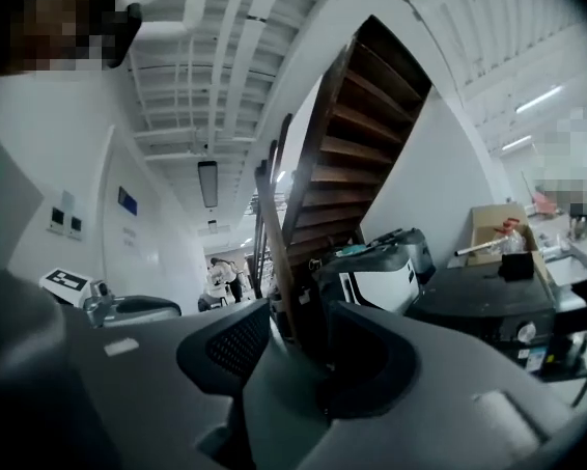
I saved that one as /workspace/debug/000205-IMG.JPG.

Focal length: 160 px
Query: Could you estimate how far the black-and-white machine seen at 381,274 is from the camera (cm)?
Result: about 83 cm
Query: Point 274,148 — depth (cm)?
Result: about 152 cm
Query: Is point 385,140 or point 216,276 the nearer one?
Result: point 385,140
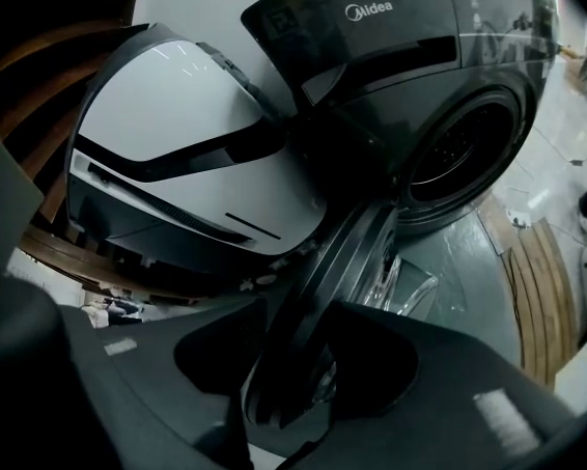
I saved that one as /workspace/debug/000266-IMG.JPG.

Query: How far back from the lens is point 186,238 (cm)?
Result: about 45 cm
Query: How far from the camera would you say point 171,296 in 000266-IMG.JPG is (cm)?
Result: about 106 cm
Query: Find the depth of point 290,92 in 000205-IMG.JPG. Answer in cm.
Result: about 92 cm
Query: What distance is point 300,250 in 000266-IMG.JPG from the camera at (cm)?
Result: about 82 cm
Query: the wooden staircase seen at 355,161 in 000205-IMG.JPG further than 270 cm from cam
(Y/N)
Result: N
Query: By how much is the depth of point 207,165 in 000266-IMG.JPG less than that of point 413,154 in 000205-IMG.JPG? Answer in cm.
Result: 109 cm
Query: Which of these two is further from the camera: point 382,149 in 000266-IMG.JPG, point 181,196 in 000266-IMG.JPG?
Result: point 181,196 in 000266-IMG.JPG
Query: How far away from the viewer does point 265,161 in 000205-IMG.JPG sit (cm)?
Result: about 181 cm
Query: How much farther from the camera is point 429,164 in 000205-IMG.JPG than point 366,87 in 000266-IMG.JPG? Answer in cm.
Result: 116 cm
